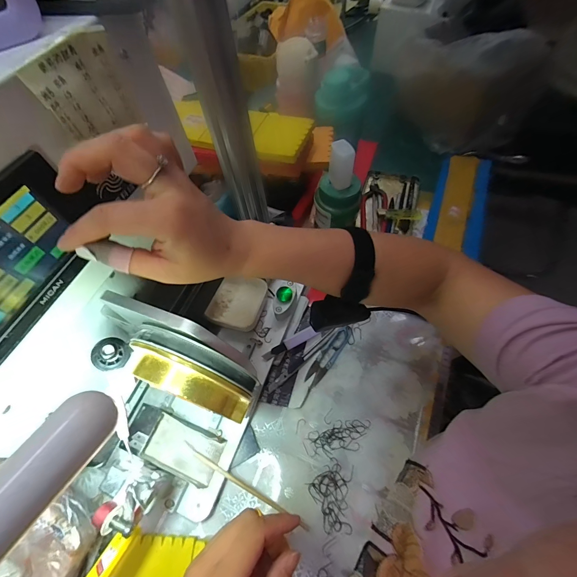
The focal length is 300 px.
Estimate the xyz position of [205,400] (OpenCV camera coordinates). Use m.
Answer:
(-0.066, 0.089, 0.236)

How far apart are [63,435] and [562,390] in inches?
10.83

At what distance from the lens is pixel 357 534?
321 mm

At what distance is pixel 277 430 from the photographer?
380 millimetres

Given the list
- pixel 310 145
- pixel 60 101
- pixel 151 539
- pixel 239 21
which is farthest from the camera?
pixel 239 21

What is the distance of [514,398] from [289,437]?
249mm

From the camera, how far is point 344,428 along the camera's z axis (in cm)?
37.3

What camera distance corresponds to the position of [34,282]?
0.220 metres

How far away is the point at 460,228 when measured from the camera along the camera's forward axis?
0.451m

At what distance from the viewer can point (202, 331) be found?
0.241 meters

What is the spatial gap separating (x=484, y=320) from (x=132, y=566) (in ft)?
1.419

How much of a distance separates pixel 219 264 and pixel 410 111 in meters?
0.538

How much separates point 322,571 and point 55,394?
0.328 meters

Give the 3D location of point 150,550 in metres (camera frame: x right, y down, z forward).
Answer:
(-0.146, 0.278, 0.315)

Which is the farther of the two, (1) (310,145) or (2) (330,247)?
(1) (310,145)

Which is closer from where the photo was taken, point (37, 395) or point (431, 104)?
point (37, 395)

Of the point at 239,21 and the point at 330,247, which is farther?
the point at 239,21

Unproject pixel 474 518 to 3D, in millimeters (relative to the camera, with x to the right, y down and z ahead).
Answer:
(145, 179, 232)

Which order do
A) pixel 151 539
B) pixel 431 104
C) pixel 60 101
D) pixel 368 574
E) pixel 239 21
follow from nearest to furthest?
pixel 60 101 < pixel 368 574 < pixel 151 539 < pixel 431 104 < pixel 239 21

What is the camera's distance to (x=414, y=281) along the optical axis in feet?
0.918

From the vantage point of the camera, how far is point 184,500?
0.335 meters

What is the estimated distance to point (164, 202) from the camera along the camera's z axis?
19.2 cm

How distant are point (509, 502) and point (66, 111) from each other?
421 millimetres
